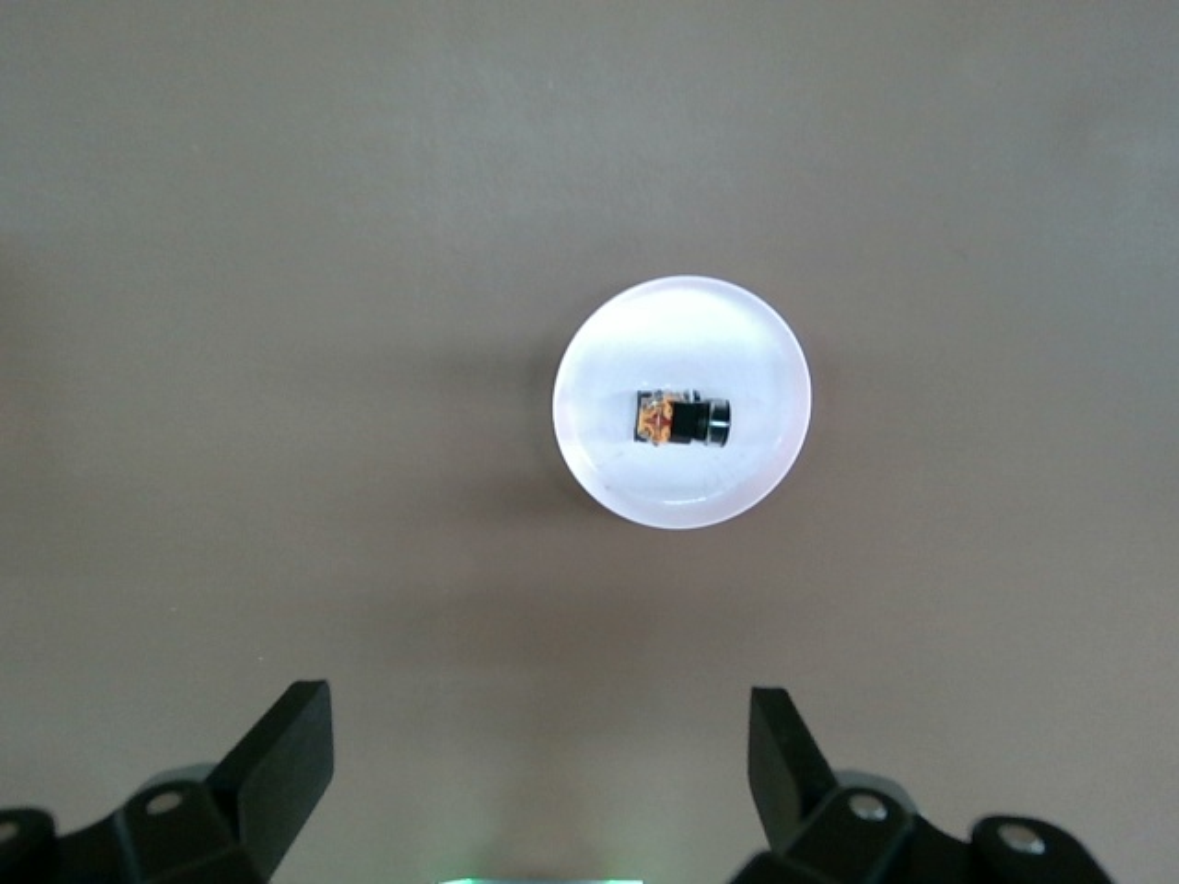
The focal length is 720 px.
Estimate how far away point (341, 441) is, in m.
0.530
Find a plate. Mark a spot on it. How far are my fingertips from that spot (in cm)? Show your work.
Where the fingertips would meet: pixel (547, 704), depth: about 16.4 cm
Plate: pixel (677, 332), depth: about 51.0 cm
Forward = object depth - fingertip depth = 51.0 - 16.4 = 34.6 cm
Right of the fingertips: about 7.0 cm
Down from the fingertips: about -14.0 cm
Distance = sqrt(forward^2 + right^2 + down^2) = sqrt(34.6^2 + 7.0^2 + (-14.0)^2) = 38.0 cm
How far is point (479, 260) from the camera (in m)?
0.497
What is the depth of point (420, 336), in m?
0.510
